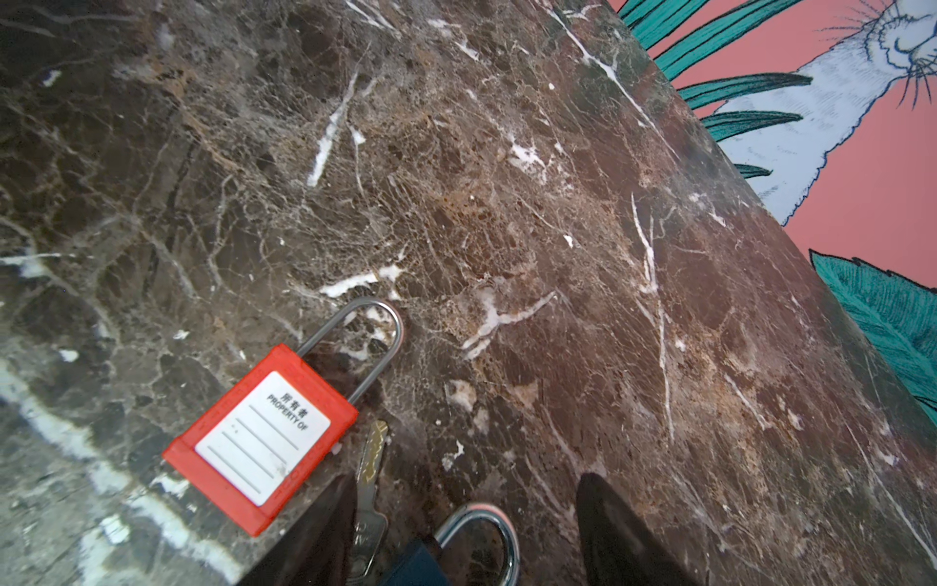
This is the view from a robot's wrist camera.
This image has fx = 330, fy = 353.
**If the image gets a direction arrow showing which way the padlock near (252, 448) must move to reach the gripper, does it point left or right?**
Right

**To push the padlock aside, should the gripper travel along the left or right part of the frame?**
Left

